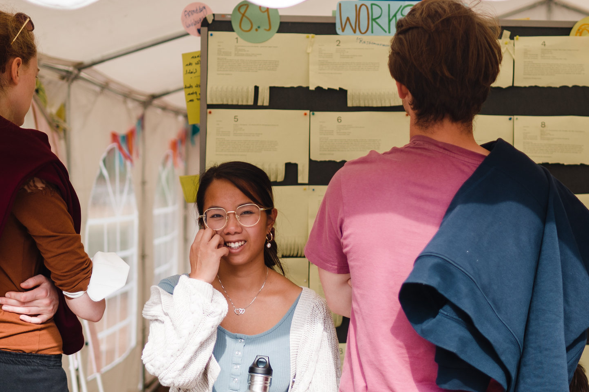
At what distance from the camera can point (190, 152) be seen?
25.5ft

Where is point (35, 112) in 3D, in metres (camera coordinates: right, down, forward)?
(-1.13, -0.36, 3.56)

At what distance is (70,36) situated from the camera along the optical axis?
3627mm

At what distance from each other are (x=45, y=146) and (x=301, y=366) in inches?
26.1

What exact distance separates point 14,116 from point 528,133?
145 cm

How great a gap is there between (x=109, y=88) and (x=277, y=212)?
9.20 ft

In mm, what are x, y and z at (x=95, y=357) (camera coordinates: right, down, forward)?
(-988, 811, 3972)

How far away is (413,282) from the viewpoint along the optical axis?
3.87ft

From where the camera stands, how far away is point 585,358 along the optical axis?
2331 mm

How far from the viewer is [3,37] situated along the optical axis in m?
1.61

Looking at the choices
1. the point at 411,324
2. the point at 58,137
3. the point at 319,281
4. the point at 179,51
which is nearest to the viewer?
the point at 411,324

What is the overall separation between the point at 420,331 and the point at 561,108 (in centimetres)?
139

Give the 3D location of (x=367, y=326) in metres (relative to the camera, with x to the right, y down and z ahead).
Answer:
(0.12, 0.22, 1.30)

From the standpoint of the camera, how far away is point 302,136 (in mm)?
2378

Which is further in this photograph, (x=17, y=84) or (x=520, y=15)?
(x=520, y=15)

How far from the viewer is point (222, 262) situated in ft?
5.55

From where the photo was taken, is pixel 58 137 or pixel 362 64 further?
pixel 58 137

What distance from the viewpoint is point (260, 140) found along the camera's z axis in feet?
7.79

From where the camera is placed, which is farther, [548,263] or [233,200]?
[233,200]

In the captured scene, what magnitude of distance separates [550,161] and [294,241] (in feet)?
2.66

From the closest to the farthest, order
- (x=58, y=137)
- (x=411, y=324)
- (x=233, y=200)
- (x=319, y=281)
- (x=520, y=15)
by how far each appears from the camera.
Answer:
(x=411, y=324) → (x=233, y=200) → (x=319, y=281) → (x=58, y=137) → (x=520, y=15)

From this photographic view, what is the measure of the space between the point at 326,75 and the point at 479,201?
1.21 meters

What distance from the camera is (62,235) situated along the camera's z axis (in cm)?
157
